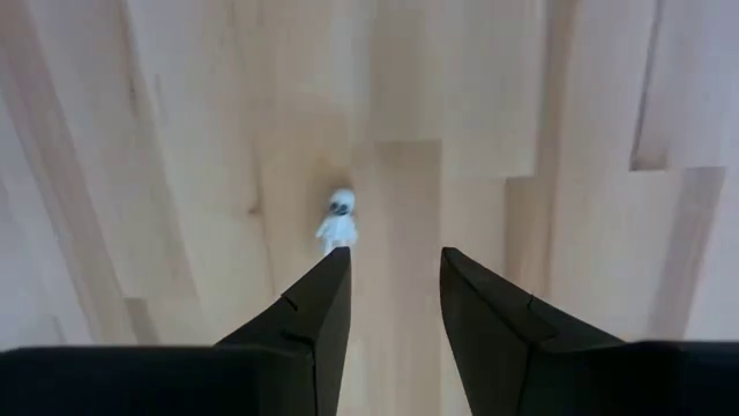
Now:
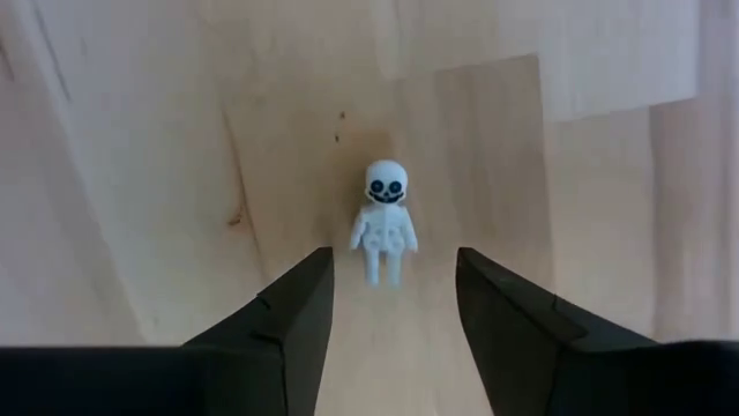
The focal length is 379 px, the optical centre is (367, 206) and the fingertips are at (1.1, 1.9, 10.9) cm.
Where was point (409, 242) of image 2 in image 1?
[350, 237]
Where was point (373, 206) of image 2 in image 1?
[333, 215]
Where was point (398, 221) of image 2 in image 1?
[345, 225]
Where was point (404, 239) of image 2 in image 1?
[347, 235]
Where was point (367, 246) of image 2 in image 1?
[326, 237]
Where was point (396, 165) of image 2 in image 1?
[348, 192]
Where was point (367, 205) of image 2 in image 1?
[330, 214]
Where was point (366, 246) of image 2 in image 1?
[325, 237]
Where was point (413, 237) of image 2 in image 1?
[353, 235]
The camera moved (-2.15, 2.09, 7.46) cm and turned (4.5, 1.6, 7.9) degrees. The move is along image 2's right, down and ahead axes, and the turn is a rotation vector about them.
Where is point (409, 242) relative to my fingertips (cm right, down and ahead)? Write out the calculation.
Same point in image 1: (350, 237)
Lens distortion: small
With the camera's turn undone = (350, 237) rotated by (-4.5, -1.6, -7.9) degrees = (346, 270)
Disparity in x = 346 - 409 = -63 px
Pixels from centre = 346 - 367 = -21 px
Depth = (focal length × move right - pixels from centre × move ahead) / disparity = (379 × (-2.15) - (-21) × 7.46) / (-63) = (-814.85 - (-156.66)) / (-63) = -658.19 / (-63) = 10.4 cm
Right of the camera = (x - centre x) × depth / focal length = (409 - 367) × 10.4 / 379 = 1.2 cm
Down from the camera = (y - centre y) × depth / focal length = (242 - 206) × 10.4 / 379 = 1.0 cm
From the fingertips = (right, down, depth) - fingertips = (1.2, 1.0, 10.4) - (1.1, 1.9, 10.9) = (0.1, -0.9, -0.5) cm
Between the fingers? yes
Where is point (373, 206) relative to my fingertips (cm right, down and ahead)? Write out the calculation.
Same point in image 1: (333, 215)
Lens distortion: small
With the camera's turn undone = (333, 215) rotated by (-4.5, -1.6, -7.9) degrees = (326, 250)
Disparity in x = 326 - 373 = -47 px
Pixels from centre = 326 - 367 = -41 px
Depth = (focal length × move right - pixels from centre × move ahead) / disparity = (379 × (-2.15) - (-41) × 7.46) / (-47) = (-814.85 - (-305.86)) / (-47) = -508.99 / (-47) = 10.8 cm
Right of the camera = (x - centre x) × depth / focal length = (373 - 367) × 10.8 / 379 = 0.2 cm
Down from the camera = (y - centre y) × depth / focal length = (206 - 206) × 10.8 / 379 = 0.0 cm
From the fingertips = (right, down, depth) - fingertips = (0.2, 0.0, 10.8) - (1.1, 1.9, 10.9) = (-0.9, -1.9, -0.1) cm
Between the fingers? maybe
